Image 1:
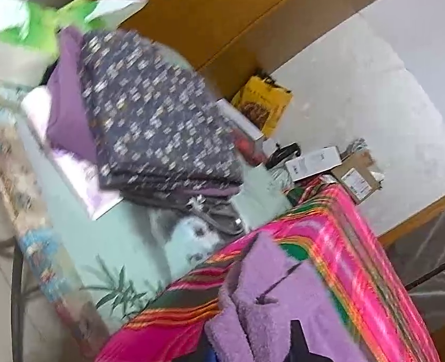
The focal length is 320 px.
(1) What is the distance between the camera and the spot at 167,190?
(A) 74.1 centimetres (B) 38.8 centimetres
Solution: B
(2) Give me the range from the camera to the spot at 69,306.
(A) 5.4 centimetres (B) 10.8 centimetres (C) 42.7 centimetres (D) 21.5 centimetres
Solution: D
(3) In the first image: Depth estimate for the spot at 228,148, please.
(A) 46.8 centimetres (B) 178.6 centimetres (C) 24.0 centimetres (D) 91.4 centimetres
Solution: A
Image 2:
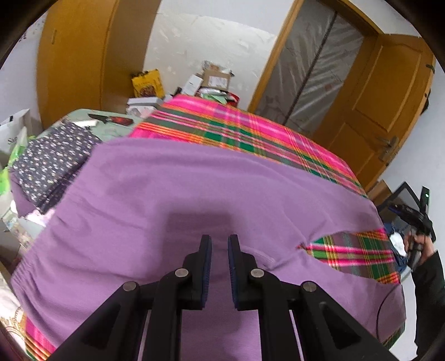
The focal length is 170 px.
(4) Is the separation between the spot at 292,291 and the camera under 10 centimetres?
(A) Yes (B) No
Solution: A
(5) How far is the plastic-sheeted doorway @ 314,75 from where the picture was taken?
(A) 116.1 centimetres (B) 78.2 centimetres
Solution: A
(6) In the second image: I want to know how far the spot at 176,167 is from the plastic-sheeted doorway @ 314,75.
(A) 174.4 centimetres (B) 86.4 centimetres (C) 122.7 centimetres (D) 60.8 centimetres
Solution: A
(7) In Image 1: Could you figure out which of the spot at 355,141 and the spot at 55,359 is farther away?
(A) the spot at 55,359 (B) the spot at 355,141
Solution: B
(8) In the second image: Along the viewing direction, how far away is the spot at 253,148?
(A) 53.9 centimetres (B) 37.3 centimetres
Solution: B
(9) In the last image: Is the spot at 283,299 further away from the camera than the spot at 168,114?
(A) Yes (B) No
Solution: B
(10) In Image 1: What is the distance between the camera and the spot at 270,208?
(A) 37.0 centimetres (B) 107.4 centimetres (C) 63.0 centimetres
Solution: C
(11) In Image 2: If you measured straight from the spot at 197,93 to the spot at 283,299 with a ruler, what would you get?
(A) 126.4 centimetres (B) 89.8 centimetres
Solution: A
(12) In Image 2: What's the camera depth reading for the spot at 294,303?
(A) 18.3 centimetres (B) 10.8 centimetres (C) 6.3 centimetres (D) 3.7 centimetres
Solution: C
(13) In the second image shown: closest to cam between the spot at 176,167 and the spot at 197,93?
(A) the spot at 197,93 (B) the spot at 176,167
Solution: B
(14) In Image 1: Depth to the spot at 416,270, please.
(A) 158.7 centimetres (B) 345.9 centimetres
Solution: A
